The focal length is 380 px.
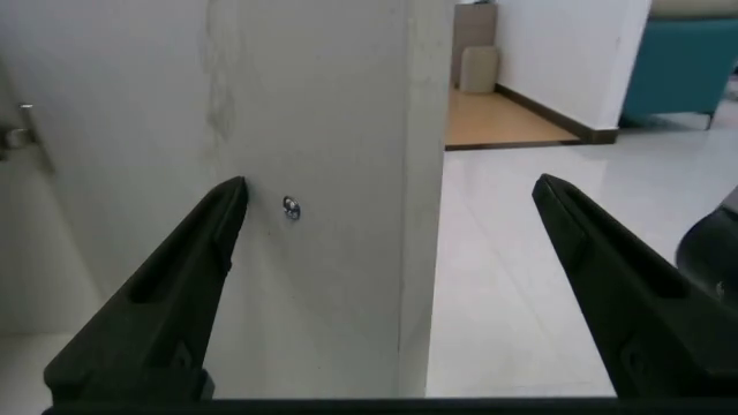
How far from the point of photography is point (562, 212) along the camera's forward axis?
10.4cm

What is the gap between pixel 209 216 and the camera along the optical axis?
101mm

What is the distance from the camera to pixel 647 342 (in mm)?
73
